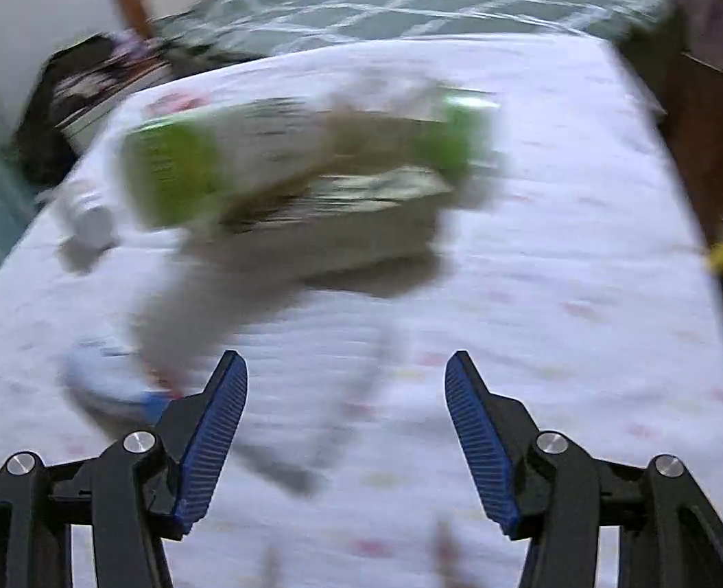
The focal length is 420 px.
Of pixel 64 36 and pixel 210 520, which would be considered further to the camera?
pixel 64 36

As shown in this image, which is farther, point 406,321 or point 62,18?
point 62,18

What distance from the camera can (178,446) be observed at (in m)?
0.08

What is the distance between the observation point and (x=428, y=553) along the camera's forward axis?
0.14 m

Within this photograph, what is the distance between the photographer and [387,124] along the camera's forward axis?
22.8 centimetres

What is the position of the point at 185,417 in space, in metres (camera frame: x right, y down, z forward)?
(-0.038, 0.028, 0.085)

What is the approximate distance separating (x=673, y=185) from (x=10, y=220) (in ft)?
5.95

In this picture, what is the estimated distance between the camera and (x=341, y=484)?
0.539ft

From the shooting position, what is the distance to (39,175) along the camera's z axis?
5.124ft

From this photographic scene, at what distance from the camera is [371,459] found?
0.17 metres

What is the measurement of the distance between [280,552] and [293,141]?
193 mm

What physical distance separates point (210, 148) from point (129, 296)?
14.5 cm

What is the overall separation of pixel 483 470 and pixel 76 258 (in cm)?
36.2

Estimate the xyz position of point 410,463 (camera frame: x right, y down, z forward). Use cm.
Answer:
(2.1, 7.0, 16.4)

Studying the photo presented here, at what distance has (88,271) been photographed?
291mm

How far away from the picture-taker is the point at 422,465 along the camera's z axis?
0.16 meters

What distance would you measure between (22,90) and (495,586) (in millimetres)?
2619

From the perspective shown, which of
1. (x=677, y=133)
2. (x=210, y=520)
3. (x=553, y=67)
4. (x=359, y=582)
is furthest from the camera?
(x=677, y=133)

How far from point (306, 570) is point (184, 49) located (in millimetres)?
1993

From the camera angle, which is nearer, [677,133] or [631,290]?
[631,290]

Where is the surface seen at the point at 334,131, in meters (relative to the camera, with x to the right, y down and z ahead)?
(-0.014, -0.088, 0.218)

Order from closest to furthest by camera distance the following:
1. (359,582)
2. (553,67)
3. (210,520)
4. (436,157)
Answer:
(359,582)
(210,520)
(436,157)
(553,67)

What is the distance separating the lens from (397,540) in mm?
145
